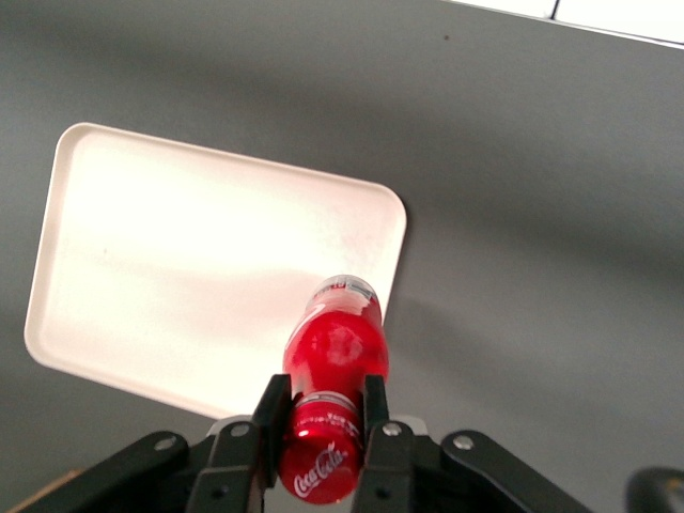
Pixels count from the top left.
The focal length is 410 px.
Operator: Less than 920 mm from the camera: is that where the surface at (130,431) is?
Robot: yes
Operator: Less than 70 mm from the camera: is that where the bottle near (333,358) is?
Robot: no
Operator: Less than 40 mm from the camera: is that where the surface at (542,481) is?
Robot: no
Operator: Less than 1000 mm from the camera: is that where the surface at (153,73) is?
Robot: yes
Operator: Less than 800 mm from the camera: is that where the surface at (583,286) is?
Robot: yes
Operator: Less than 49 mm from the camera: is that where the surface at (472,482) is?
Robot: no
